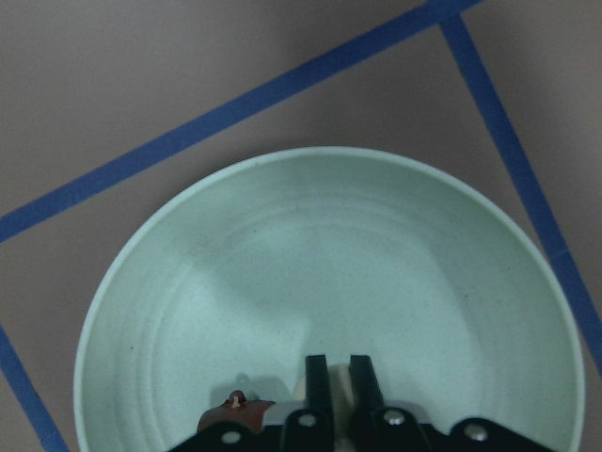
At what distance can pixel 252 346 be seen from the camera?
0.626ft

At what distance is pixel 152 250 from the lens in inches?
6.79

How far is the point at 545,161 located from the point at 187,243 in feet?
0.515

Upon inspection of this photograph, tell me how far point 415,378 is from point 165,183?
0.457ft

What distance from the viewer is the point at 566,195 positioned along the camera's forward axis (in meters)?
0.190

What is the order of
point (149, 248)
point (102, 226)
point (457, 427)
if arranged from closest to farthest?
point (457, 427) < point (149, 248) < point (102, 226)

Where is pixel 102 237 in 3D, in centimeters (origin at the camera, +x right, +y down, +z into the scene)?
(-8.9, 0.6, 19.1)

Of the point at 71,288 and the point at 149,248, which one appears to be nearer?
the point at 149,248

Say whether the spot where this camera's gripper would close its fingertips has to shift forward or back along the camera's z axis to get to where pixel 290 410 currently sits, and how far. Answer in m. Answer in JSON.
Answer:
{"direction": "back", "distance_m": 0.033}

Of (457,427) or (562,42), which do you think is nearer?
(457,427)

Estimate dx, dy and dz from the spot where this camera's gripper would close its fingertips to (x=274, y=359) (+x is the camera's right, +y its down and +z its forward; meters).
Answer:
(-0.025, 0.000, 0.031)

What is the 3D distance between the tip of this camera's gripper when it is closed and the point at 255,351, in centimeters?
4.6

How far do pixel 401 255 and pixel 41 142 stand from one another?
16.4 centimetres

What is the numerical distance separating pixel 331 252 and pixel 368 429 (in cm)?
8.5

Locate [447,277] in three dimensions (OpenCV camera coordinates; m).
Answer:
(0.061, 0.022, 0.187)

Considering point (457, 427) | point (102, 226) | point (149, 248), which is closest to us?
point (457, 427)

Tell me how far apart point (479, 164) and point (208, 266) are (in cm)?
12.5

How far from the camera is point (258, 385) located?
19.2cm

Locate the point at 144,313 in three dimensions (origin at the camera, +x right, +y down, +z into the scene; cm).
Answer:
(-6.7, 3.7, 18.3)

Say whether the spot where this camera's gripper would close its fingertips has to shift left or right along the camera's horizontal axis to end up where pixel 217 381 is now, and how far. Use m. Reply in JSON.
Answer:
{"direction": "left", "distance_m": 0.050}

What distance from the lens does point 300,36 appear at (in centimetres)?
18.6

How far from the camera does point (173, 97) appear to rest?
18.8cm

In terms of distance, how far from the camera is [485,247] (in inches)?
6.93

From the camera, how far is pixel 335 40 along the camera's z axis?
0.186 meters

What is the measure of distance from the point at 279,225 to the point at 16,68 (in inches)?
5.23

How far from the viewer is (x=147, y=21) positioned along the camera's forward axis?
186 mm
